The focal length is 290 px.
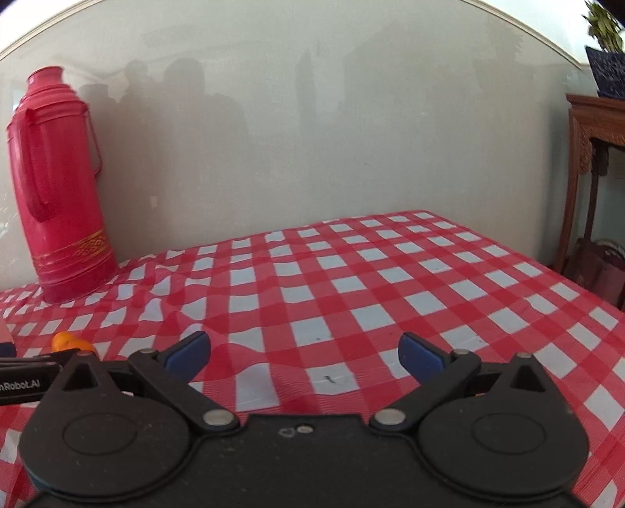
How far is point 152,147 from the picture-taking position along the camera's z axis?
0.420m

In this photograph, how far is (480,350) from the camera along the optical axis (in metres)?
0.189

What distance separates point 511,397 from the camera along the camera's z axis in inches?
2.14

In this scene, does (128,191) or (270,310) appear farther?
(128,191)

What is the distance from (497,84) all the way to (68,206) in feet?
2.990

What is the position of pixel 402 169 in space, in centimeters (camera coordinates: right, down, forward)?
(19.3, -19.1, 53.5)

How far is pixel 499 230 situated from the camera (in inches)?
25.76

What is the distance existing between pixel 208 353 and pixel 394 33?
2.050 ft

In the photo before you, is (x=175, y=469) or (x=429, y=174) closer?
(x=175, y=469)

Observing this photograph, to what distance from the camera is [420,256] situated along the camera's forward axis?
355mm

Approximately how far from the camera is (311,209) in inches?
20.71

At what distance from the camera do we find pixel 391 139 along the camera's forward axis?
50.9 centimetres

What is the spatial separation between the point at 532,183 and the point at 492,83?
320 mm

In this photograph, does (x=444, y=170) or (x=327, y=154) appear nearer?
(x=327, y=154)

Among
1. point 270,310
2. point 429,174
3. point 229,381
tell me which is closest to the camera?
point 229,381

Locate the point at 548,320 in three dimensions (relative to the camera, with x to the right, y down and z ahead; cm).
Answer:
(22.5, 5.1, 19.6)

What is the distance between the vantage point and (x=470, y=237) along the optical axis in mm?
397

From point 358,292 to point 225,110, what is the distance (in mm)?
369

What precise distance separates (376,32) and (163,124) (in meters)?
0.434

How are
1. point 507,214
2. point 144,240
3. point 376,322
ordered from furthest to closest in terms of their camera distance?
point 507,214 > point 144,240 > point 376,322

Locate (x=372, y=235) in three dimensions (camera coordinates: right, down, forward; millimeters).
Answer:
(103, -46, 441)

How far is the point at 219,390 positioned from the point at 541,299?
0.311 meters

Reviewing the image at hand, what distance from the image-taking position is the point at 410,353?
0.383 feet
